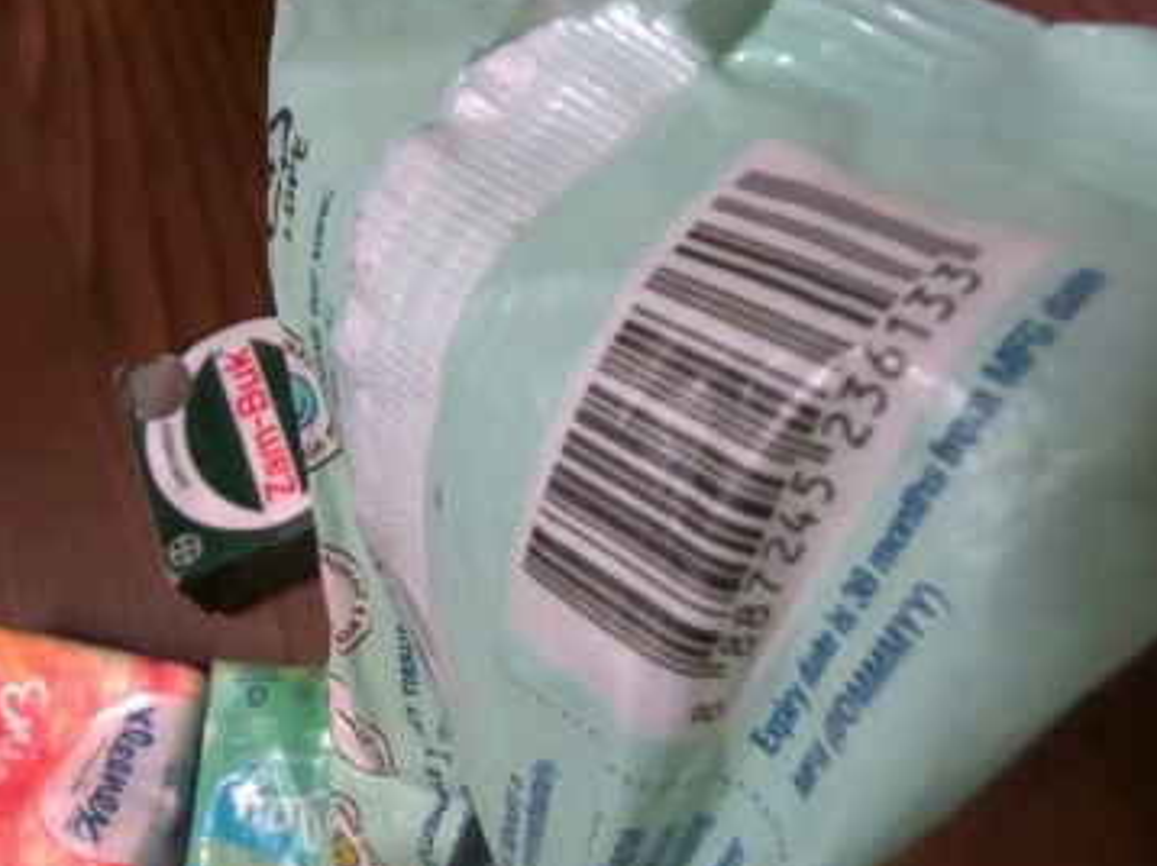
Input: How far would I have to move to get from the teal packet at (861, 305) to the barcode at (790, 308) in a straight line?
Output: 0.4 centimetres
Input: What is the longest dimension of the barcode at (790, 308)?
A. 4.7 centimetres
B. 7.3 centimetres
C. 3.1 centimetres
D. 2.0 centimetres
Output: C
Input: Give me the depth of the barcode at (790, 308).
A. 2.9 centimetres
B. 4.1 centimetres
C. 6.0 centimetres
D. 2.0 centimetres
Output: C
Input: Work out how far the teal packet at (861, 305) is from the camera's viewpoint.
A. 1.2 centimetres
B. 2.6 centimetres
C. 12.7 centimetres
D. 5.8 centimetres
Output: D
